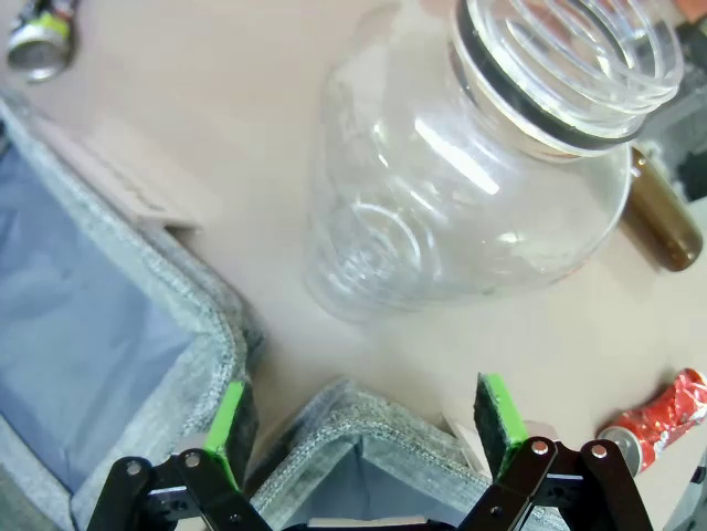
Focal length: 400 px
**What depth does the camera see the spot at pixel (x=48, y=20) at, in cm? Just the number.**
22.9

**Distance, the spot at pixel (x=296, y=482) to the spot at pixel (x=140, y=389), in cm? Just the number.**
11.4

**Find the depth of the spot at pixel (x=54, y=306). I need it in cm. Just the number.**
22.0

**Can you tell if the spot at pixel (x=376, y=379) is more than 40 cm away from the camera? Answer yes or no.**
no

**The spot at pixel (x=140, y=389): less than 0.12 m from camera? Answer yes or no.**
no

